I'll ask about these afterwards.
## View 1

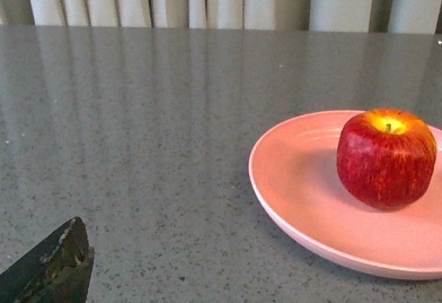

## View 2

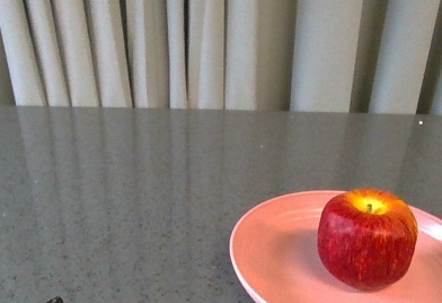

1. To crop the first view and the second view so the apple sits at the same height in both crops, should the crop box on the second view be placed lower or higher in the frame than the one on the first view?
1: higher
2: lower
2
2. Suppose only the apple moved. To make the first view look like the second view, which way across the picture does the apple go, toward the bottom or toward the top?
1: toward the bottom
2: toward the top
1
